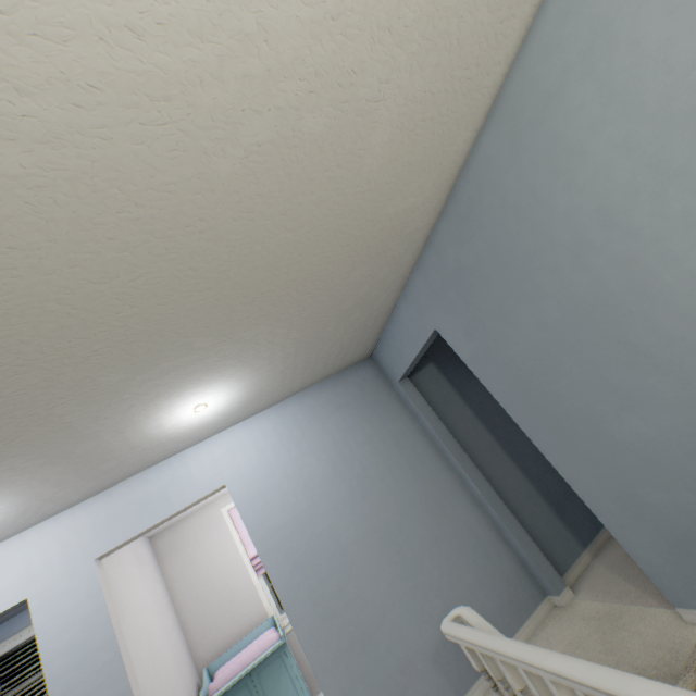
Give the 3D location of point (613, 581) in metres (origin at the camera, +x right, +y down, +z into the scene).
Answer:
(1.91, 1.68, 2.50)

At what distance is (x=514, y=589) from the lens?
270 centimetres

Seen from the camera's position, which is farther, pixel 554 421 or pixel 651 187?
pixel 554 421

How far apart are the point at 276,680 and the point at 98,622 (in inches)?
85.4

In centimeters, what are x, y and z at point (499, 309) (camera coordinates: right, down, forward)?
(89, -23, 205)

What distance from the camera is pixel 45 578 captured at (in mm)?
2221

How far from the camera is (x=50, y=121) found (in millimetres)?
817

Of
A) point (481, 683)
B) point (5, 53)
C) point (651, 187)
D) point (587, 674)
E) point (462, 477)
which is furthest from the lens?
point (462, 477)

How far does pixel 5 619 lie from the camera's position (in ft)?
11.8

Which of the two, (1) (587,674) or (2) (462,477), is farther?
(2) (462,477)

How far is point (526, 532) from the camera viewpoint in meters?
2.95

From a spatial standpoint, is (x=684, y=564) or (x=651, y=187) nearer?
(x=651, y=187)

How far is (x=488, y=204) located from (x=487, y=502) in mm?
2339

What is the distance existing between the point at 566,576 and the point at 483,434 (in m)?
1.24

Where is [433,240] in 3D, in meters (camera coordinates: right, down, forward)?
(0.56, -0.70, 2.27)

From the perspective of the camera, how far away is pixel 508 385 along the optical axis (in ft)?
7.28

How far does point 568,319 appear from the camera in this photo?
1.73 m

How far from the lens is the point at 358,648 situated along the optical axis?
7.65 feet

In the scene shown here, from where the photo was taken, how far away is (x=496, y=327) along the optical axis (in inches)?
83.4

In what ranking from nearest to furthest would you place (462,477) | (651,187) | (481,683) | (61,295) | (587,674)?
1. (587,674)
2. (61,295)
3. (651,187)
4. (481,683)
5. (462,477)

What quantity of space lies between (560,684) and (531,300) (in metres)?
1.54

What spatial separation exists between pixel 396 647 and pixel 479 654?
139cm

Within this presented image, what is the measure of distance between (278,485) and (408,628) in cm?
135
